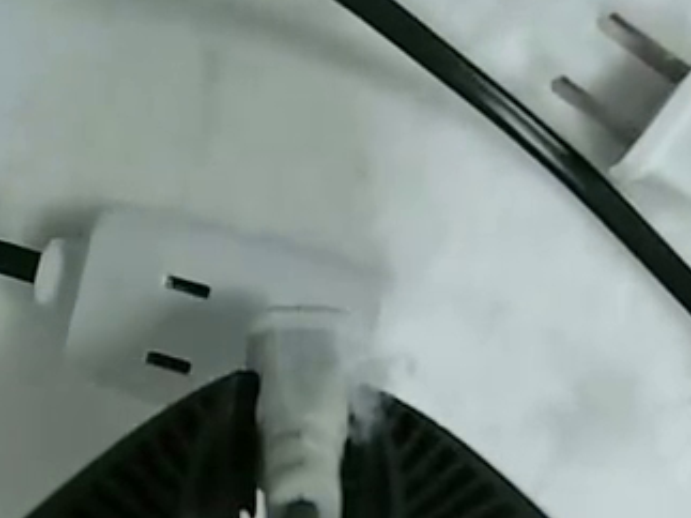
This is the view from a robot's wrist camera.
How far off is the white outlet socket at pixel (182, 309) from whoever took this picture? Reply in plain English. From where the picture was taken, the white outlet socket at pixel (182, 309) is about 158 mm away.
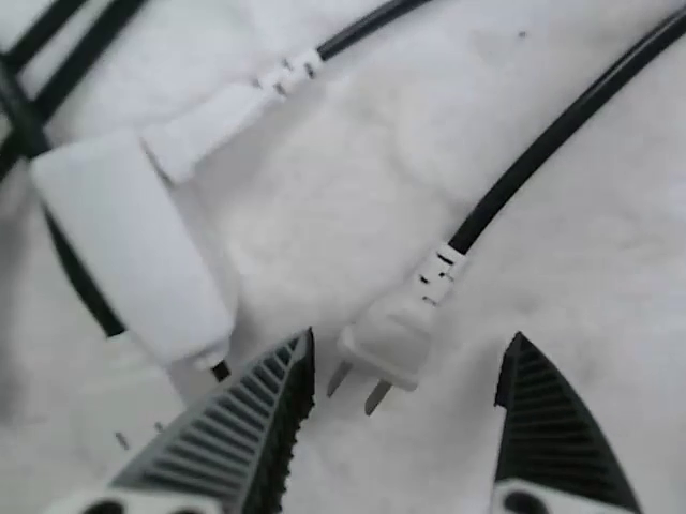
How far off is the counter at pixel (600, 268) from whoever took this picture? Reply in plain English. From where the picture was taken, the counter at pixel (600, 268) is about 129 mm away.
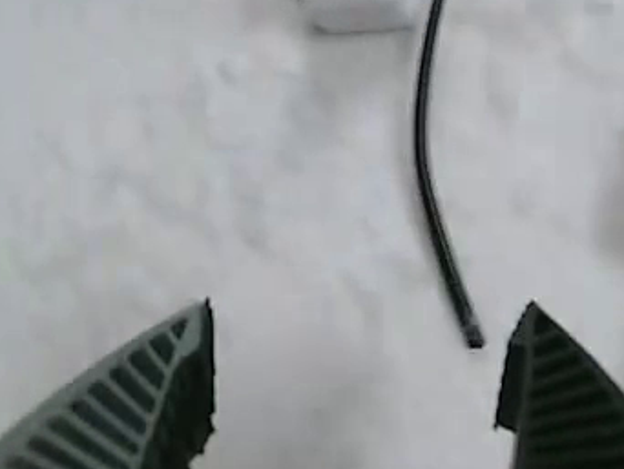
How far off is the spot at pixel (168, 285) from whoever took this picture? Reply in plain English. From where the picture was taken, the spot at pixel (168, 285) is about 244 mm away.
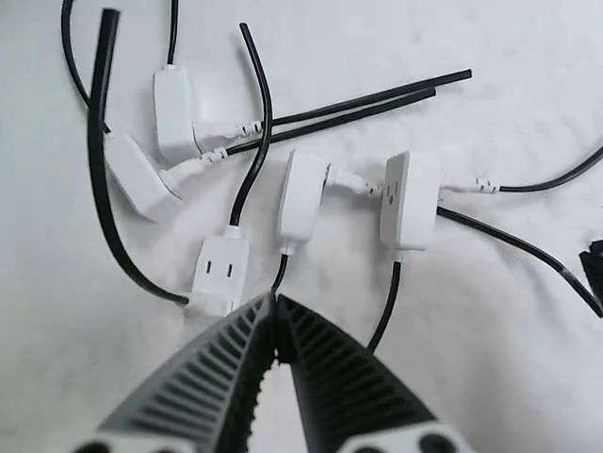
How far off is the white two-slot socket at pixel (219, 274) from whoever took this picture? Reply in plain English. From where the picture was taken, the white two-slot socket at pixel (219, 274) is about 229 mm away.
